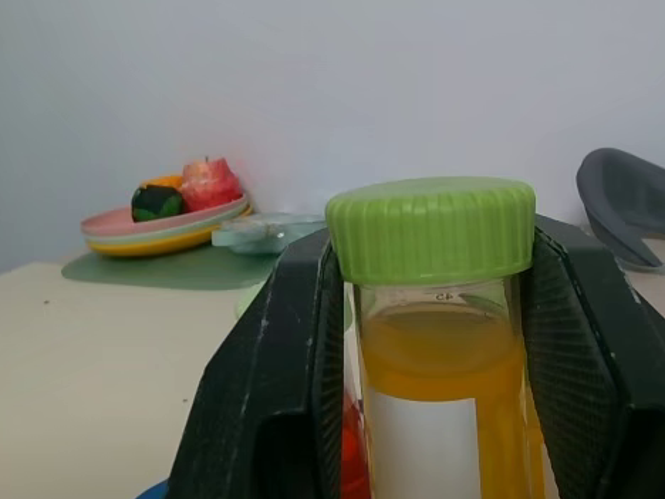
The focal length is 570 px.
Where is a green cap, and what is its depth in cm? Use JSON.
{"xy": [434, 231], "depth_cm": 7.6}
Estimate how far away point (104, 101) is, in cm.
82.7
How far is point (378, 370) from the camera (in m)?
0.09
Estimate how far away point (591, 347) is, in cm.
6.2
